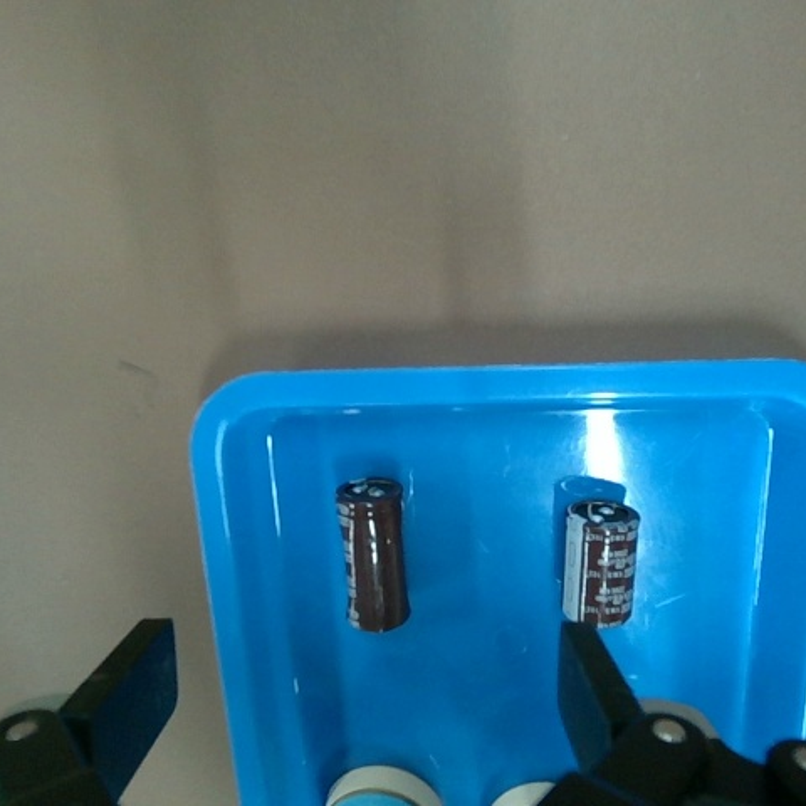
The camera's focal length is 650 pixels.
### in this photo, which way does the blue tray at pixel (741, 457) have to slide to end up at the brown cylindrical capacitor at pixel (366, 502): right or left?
left

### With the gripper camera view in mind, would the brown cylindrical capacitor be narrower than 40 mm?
yes

